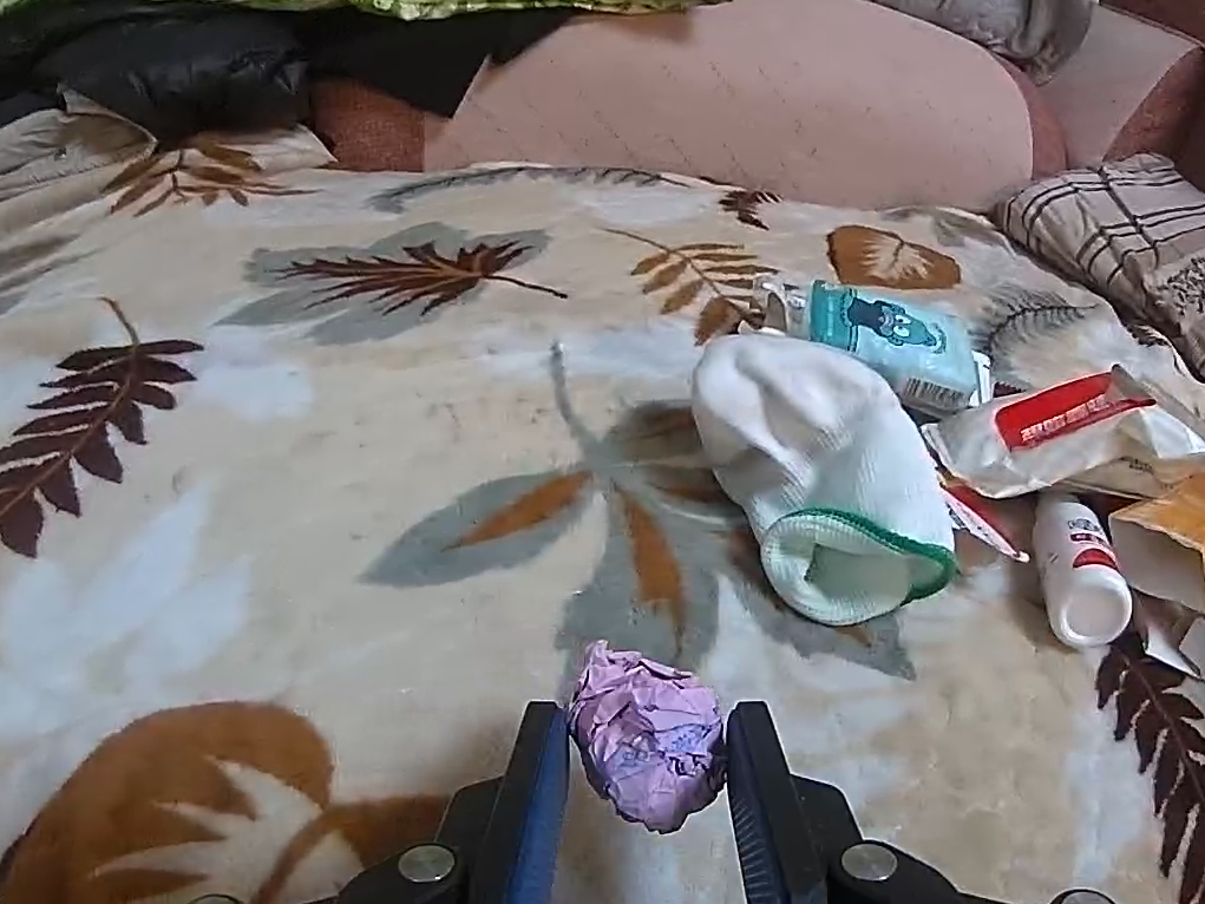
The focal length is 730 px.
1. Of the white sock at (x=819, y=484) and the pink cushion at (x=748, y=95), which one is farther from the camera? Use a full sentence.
Of the pink cushion at (x=748, y=95) and the white sock at (x=819, y=484), the camera is farther from the pink cushion.
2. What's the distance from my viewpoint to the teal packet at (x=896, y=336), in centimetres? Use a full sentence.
From the viewpoint of this photo, the teal packet at (x=896, y=336) is 28.3 centimetres away.
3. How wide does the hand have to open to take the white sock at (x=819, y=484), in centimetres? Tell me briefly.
Edge to edge, the white sock at (x=819, y=484) spans 6.0 centimetres.
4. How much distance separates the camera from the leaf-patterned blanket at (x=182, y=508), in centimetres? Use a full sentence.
The leaf-patterned blanket at (x=182, y=508) lies at roughly 17.9 centimetres from the camera.
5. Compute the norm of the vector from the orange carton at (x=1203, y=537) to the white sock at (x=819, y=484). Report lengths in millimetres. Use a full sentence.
The orange carton at (x=1203, y=537) and the white sock at (x=819, y=484) sit about 144 millimetres from each other.
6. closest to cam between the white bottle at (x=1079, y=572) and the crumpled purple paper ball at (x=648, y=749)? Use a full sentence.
In the comparison between the white bottle at (x=1079, y=572) and the crumpled purple paper ball at (x=648, y=749), the closer to the camera is the crumpled purple paper ball.
